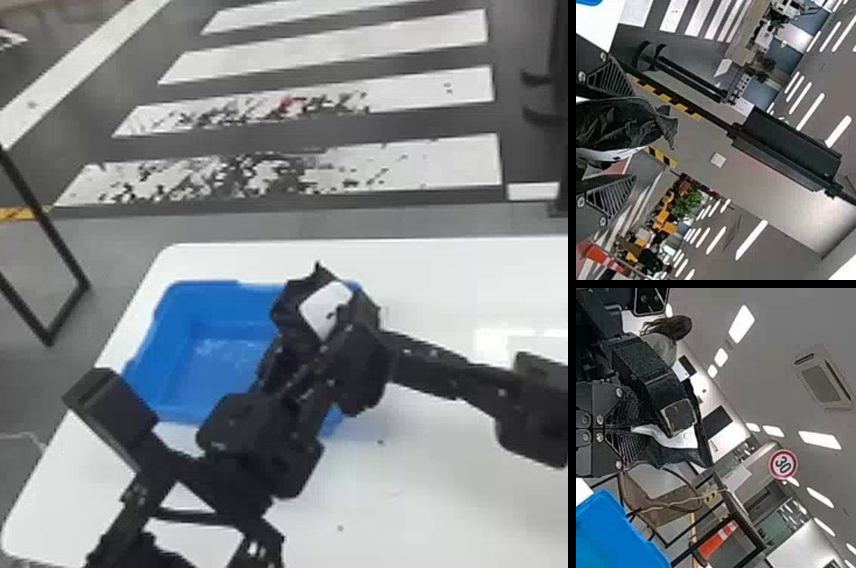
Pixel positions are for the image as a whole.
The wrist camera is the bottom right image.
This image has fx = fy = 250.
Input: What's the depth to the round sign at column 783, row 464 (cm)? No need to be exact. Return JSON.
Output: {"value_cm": 380}
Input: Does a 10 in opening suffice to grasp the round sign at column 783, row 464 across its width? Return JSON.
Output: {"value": false}
